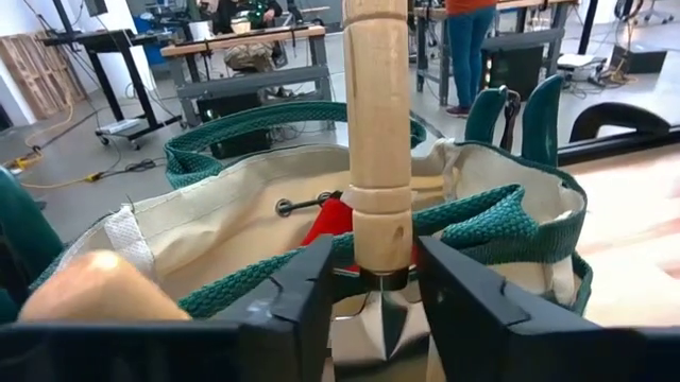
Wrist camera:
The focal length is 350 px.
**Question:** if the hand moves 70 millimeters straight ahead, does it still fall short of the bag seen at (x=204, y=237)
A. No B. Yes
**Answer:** A. No

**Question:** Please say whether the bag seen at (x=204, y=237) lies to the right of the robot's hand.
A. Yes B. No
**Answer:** B. No

